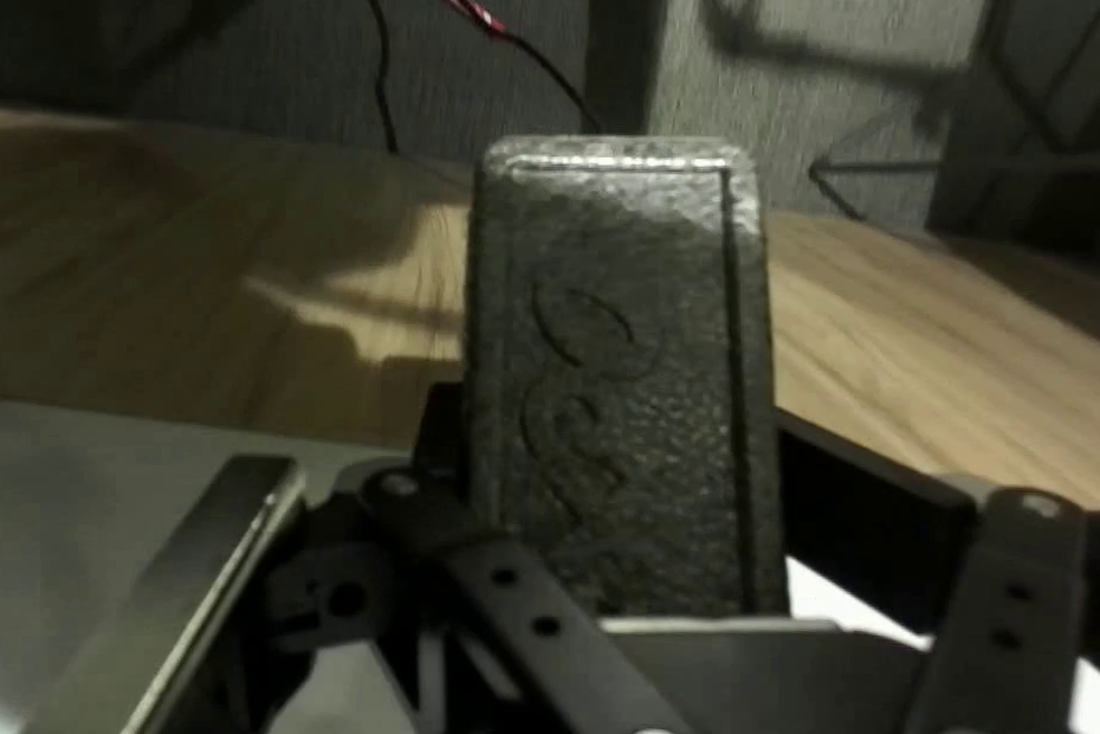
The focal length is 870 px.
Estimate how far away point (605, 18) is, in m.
1.224
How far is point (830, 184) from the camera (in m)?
1.305
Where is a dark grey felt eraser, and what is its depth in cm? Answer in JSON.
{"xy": [622, 426], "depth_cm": 14.2}
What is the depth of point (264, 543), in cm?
10.6
